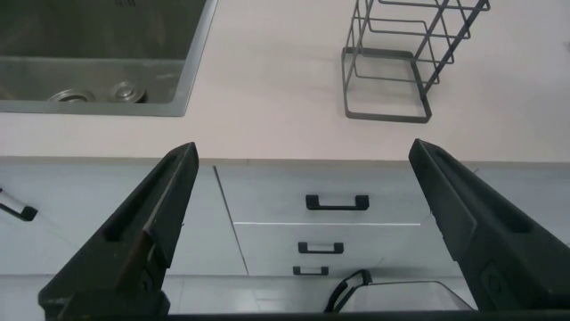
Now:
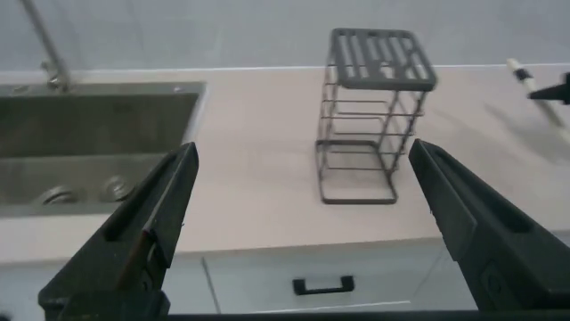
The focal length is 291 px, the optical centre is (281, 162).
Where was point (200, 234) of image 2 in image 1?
[210, 140]
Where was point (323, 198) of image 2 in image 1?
[346, 111]
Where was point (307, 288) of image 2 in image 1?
[320, 204]
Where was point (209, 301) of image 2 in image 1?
[222, 210]
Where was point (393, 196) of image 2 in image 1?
[425, 114]
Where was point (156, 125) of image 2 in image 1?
[163, 24]
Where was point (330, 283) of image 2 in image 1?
[344, 200]
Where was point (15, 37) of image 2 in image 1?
out of view
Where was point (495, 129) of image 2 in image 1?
[559, 44]
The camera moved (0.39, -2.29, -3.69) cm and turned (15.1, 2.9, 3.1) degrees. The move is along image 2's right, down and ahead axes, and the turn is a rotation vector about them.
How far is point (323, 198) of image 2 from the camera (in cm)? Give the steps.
Same point in image 1: (346, 111)
Lens distortion: small
Without the rotation = (346, 111) rotated by (-15.1, -2.9, -3.1) degrees = (329, 185)
Shift in y = 185 - 198 = -13 px
Pixels from centre = 185 - 162 = 23 px
Depth = (focal length * move down - pixels from centre * move ahead) / shift = (291 * (-2.29) - 23 * (-3.69)) / (-13) = (-666.39 - (-84.87)) / (-13) = -581.52 / (-13) = 44.7 cm
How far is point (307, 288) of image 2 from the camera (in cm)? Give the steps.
Same point in image 1: (320, 204)
Lens distortion: small
Without the rotation = (320, 204) rotated by (-15.1, -2.9, -3.1) degrees = (312, 285)
Shift in x = 312 - 307 = 5 px, too small to triangulate
Depth by eye: about 48.9 cm
